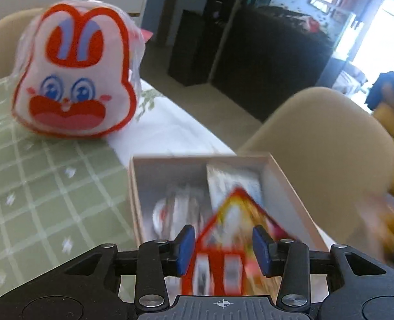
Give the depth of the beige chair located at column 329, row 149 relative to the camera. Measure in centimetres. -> 56.5 cm
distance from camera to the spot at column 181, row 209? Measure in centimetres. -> 29.3 cm
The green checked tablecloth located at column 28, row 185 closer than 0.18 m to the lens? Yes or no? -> no
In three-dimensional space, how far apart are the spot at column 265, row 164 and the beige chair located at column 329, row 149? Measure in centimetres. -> 33.4 cm
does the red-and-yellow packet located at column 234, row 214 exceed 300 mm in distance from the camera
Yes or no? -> no
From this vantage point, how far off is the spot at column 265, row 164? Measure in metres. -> 0.338 m
